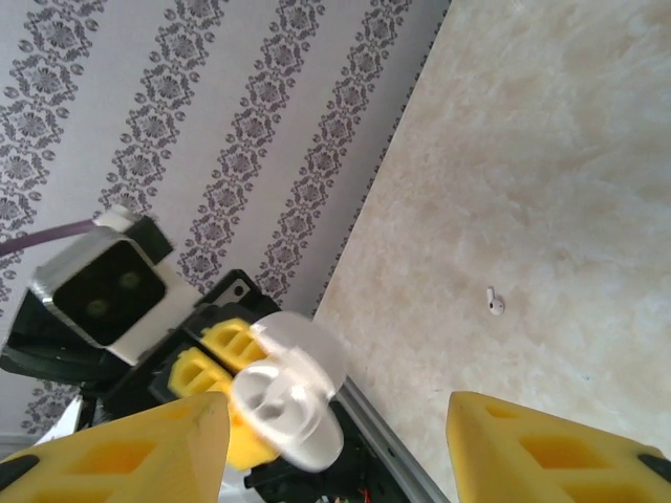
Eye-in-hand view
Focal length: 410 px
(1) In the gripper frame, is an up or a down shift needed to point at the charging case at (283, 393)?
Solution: Down
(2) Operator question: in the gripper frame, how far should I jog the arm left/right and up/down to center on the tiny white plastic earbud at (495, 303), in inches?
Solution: 6.5 in right / 6.1 in down
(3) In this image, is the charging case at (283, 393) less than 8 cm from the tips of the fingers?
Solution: Yes
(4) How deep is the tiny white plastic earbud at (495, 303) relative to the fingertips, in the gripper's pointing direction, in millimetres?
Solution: Roughly 288 mm
